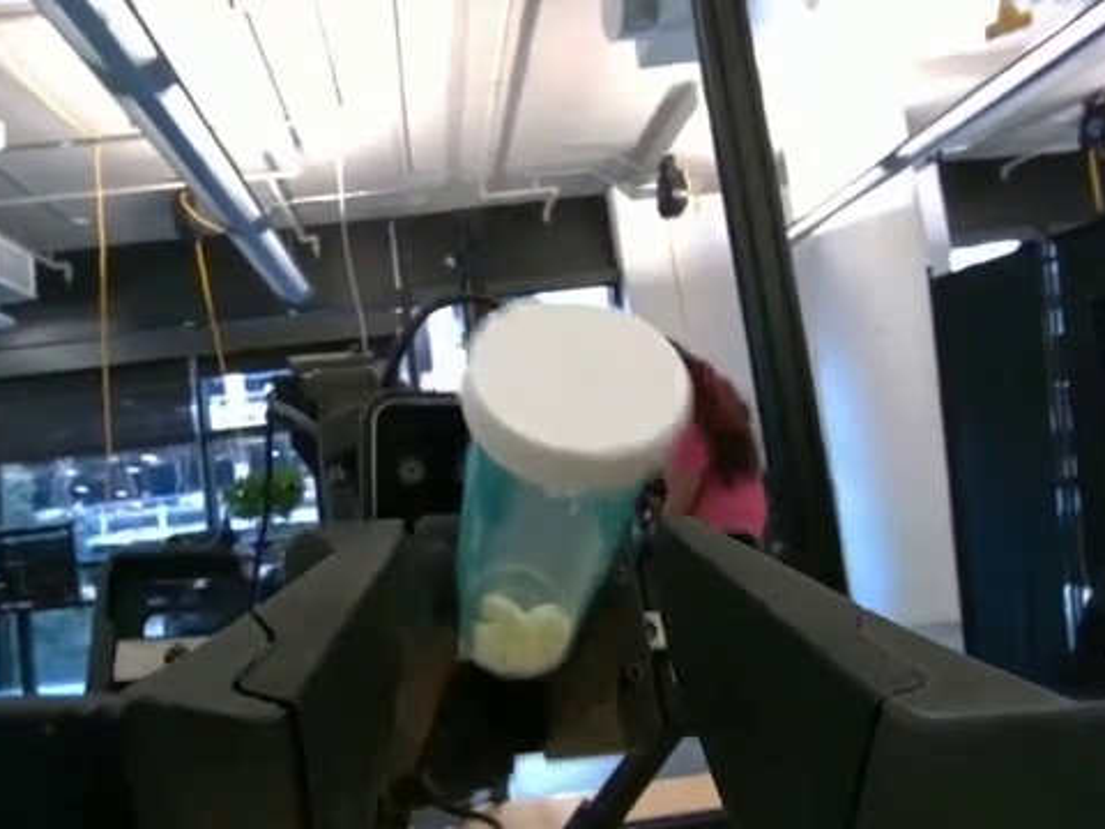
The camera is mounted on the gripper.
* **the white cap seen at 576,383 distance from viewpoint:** 0.08 m
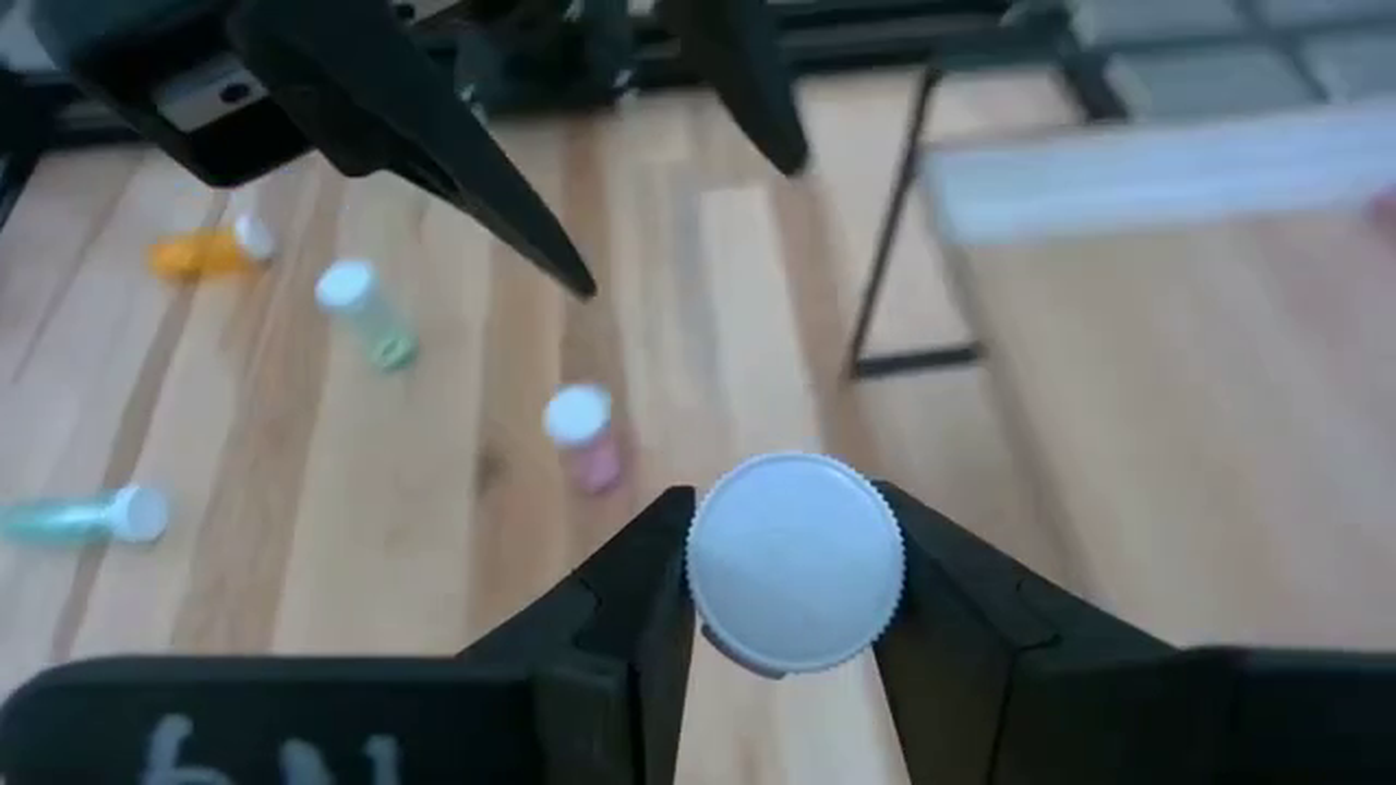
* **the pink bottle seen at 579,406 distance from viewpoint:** 0.30 m
